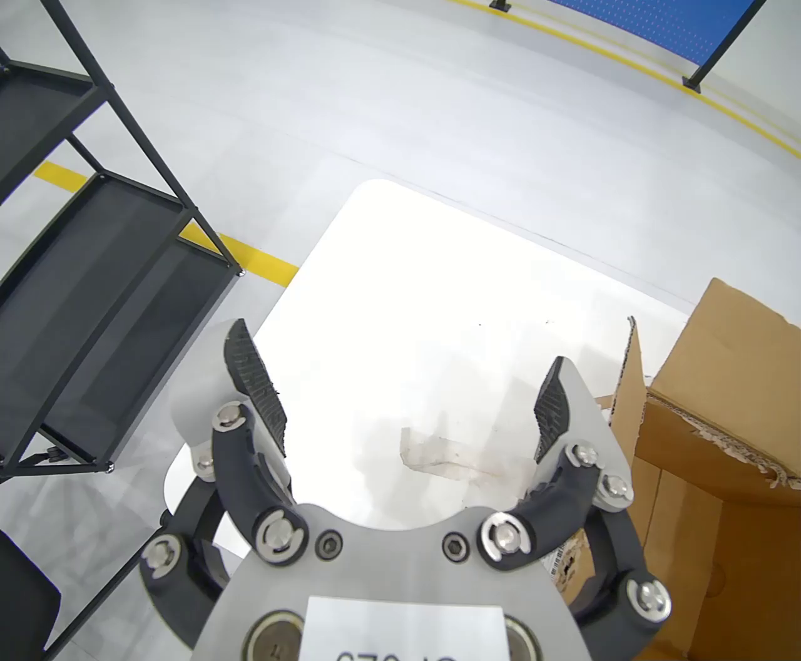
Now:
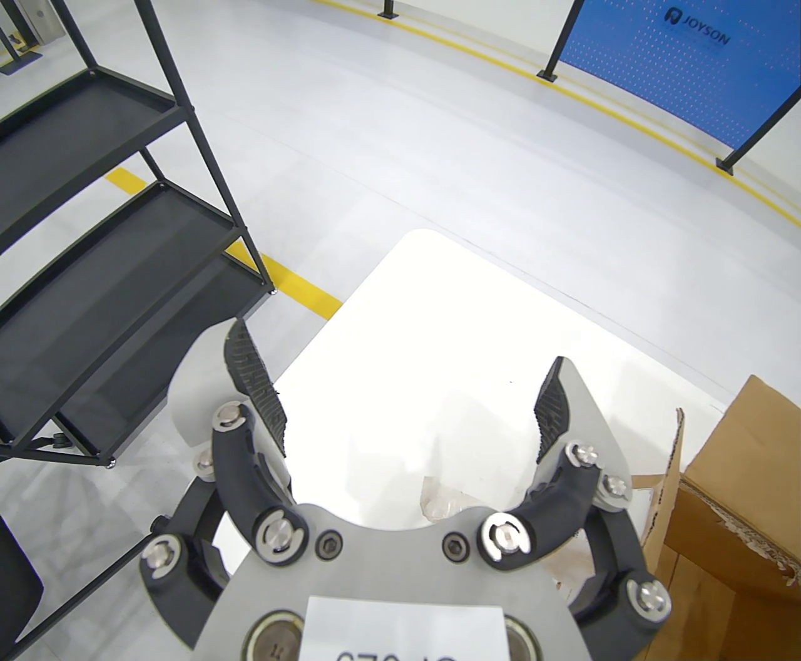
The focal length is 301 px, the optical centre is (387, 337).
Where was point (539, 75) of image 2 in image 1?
[492, 6]
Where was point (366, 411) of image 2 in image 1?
[337, 373]
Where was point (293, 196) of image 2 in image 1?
[246, 169]
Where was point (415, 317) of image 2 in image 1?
[376, 272]
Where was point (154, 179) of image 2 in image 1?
[93, 171]
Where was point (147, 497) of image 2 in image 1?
[152, 494]
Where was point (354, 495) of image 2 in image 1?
[335, 455]
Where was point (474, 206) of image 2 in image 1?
[437, 155]
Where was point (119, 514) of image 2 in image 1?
[127, 514]
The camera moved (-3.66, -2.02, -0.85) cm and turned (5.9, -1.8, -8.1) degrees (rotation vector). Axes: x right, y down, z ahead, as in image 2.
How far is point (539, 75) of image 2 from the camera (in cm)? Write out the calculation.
Same point in image 1: (492, 6)
Lens distortion: too large to triangulate
Depth by eye ≈ 201.0 cm
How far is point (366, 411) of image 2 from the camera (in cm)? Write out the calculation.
Same point in image 1: (337, 373)
Lens distortion: small
With the camera's turn undone = (337, 373) rotated by (-5.9, 1.8, 8.1) degrees = (339, 398)
Parallax in x = 339 − 366 = -27 px
Pixels from centre = 339 − 387 = -48 px
Depth = (focal length × move right − pixels from centre × move ahead) ÷ parallax = (301 × (-3.66) − (-48) × (-0.85)) ÷ (-27) = (-1101.66 − 40.8) ÷ (-27) = -1142.46 ÷ (-27) = 42.3 cm
